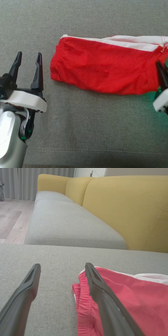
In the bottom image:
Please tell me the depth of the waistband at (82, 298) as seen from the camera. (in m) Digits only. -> 0.165
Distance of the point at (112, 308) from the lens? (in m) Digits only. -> 0.066
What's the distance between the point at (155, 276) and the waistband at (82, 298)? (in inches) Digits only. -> 7.8
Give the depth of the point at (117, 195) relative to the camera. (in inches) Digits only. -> 34.3
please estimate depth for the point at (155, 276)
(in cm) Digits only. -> 28.2
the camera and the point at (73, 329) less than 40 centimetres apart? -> Yes
